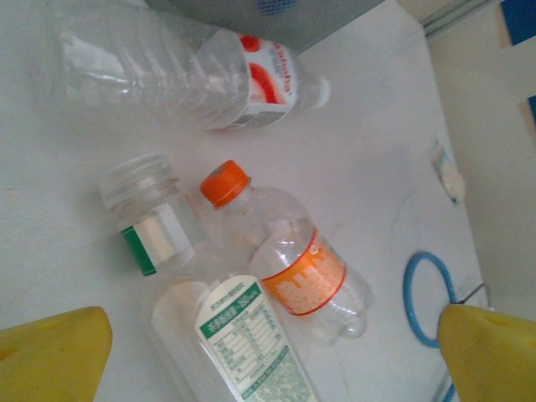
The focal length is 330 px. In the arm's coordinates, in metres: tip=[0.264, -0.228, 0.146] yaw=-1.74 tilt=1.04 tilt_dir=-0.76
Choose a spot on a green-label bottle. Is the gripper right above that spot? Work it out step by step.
Green-label bottle: at (244, 334)
Going straight down, the gripper lands at: (115, 322)
Gap right in the image: about 0.044 m
Gap up in the image: about -0.006 m
Image right, in the arm's axes = (cos(yaw), sin(yaw)) = (cos(-1.74), sin(-1.74)) = (-0.168, -0.986)
Image up, in the arm's axes = (-sin(yaw), cos(yaw)) = (0.986, -0.168)
Move = gap right * image right + gap up * image up = 0.044 * (-0.168, -0.986) + (-0.006) * (0.986, -0.168) = (-0.013, -0.042) m
New position = tip + move = (0.264, -0.228) + (-0.013, -0.042) = (0.251, -0.270) m
Length of the move = sqrt((-0.013)^2 + (-0.042)^2) = 0.044 m
Lined up (within 0.02 m)? 0.044 >= 0.02, so no
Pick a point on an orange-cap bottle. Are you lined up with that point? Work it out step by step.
Orange-cap bottle: at (293, 259)
Going straight down, the gripper lands at: (115, 322)
Gap right in the image: about 0.088 m
Gap up in the image: about 0.037 m
Image right, in the arm's axes = (cos(yaw), sin(yaw)) = (cos(-1.74), sin(-1.74)) = (-0.168, -0.986)
Image up, in the arm's axes = (-sin(yaw), cos(yaw)) = (0.986, -0.168)
Move = gap right * image right + gap up * image up = 0.088 * (-0.168, -0.986) + 0.037 * (0.986, -0.168) = (0.022, -0.093) m
New position = tip + move = (0.264, -0.228) + (0.022, -0.093) = (0.286, -0.321) m
Length of the move = sqrt(0.022^2 + (-0.093)^2) = 0.096 m
Lined up (within 0.02 m)? 0.096 >= 0.02, so no
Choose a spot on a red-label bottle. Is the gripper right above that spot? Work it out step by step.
Red-label bottle: at (251, 79)
Going straight down, the gripper lands at: (115, 322)
Gap right in the image: about 0.042 m
Gap up in the image: about 0.147 m
Image right, in the arm's axes = (cos(yaw), sin(yaw)) = (cos(-1.74), sin(-1.74)) = (-0.168, -0.986)
Image up, in the arm's axes = (-sin(yaw), cos(yaw)) = (0.986, -0.168)
Move = gap right * image right + gap up * image up = 0.042 * (-0.168, -0.986) + 0.147 * (0.986, -0.168) = (0.138, -0.066) m
New position = tip + move = (0.264, -0.228) + (0.138, -0.066) = (0.402, -0.294) m
Length of the move = sqrt(0.138^2 + (-0.066)^2) = 0.153 m
Lined up (within 0.02 m)? 0.153 >= 0.02, so no
